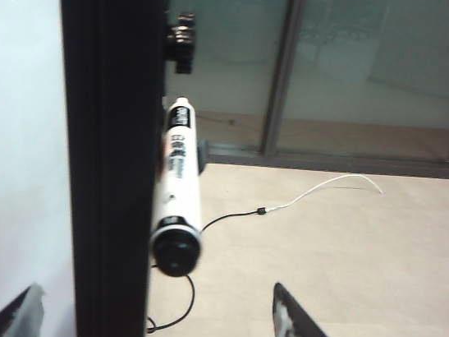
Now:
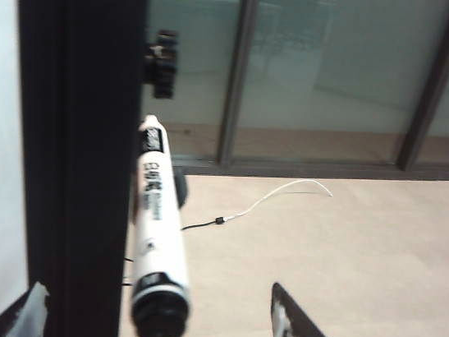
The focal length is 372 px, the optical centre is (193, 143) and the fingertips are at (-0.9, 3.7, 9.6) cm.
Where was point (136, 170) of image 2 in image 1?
[163, 137]
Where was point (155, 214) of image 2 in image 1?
[178, 174]
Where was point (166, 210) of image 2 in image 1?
[187, 172]
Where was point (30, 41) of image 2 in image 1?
[71, 24]
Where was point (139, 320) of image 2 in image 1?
[158, 251]
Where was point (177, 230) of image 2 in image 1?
[196, 188]
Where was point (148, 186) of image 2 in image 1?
[173, 153]
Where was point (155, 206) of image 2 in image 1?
[178, 168]
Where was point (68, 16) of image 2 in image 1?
[100, 2]
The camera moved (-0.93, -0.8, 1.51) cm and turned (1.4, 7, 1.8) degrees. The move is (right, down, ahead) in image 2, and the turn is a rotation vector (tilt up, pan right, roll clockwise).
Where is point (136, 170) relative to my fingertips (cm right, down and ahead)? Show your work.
Match in image 1: (163, 137)
Lens distortion: small
Without the rotation = (163, 137) rotated by (-1.4, -7, -1.8) degrees = (117, 148)
Shift in y = 148 - 170 = -22 px
Pixels from centre = 148 - 143 = 5 px
Depth = (focal length * move down - pixels from centre * move ahead) / shift = (372 * (-0.8) - 5 * 1.51) / (-22) = (-297.6 - 7.55) / (-22) = -305.15 / (-22) = 13.9 cm
Right of the camera = (x - centre x) * depth / focal length = (136 - 193) * 13.9 / 372 = -2.1 cm
Down from the camera = (y - centre y) * depth / focal length = (170 - 143) * 13.9 / 372 = 1.0 cm
From the fingertips = (right, down, depth) - fingertips = (-2.1, 1.0, 13.9) - (-0.9, 3.7, 9.6) = (-1.2, -2.7, 4.3) cm
Between the fingers? no
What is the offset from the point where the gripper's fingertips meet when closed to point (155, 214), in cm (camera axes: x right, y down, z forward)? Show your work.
Match in image 1: (178, 174)
Lens distortion: small
Without the rotation = (178, 174) rotated by (-1.4, -7, -1.8) degrees = (133, 185)
Shift in y = 185 - 214 = -29 px
Pixels from centre = 185 - 143 = 42 px
Depth = (focal length * move down - pixels from centre * move ahead) / shift = (372 * (-0.8) - 42 * 1.51) / (-29) = (-297.6 - 63.42) / (-29) = -361.02 / (-29) = 12.4 cm
Right of the camera = (x - centre x) * depth / focal length = (155 - 193) * 12.4 / 372 = -1.3 cm
Down from the camera = (y - centre y) * depth / focal length = (214 - 143) * 12.4 / 372 = 2.4 cm
From the fingertips = (right, down, depth) - fingertips = (-1.3, 2.4, 12.4) - (-0.9, 3.7, 9.6) = (-0.4, -1.3, 2.8) cm
Between the fingers? no
